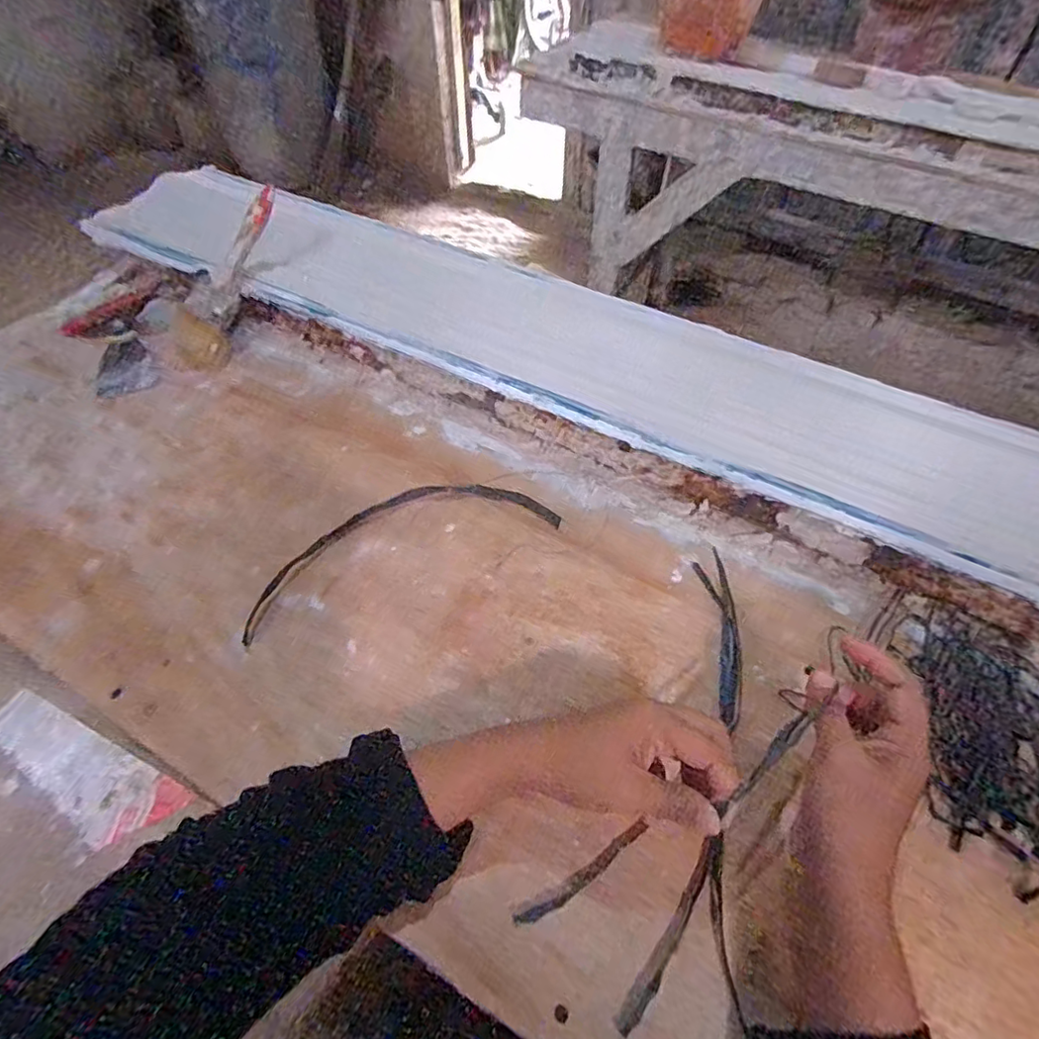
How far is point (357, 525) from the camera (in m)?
0.50
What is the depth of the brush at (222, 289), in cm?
64.3
